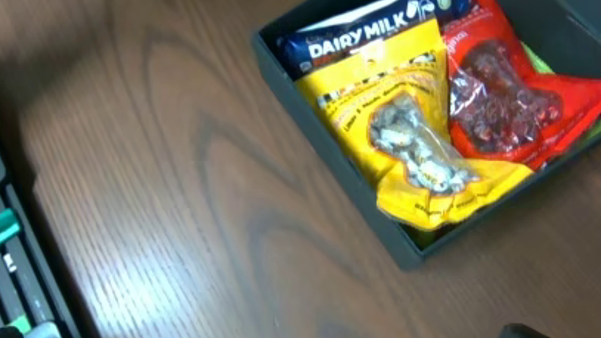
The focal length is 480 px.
1. Which is at less depth: the spot at pixel x=139, y=98 or the spot at pixel x=296, y=329?
The spot at pixel x=296, y=329
2. I'd like the distance from the camera to the spot at pixel x=123, y=337. Use inches.
Approx. 14.5 in
3. Identify the one closer to the camera: the spot at pixel x=115, y=146 or the spot at pixel x=508, y=121.
The spot at pixel x=508, y=121
4. Depth estimate for the spot at pixel x=195, y=132, please. Use inches.
Approx. 16.4 in
5. What's the distance between the spot at pixel x=139, y=98 and the spot at pixel x=479, y=281? Use inches.
Approx. 12.7 in
6. Depth of the spot at pixel x=479, y=281 from the viewer? Use inches.
Approx. 14.5 in
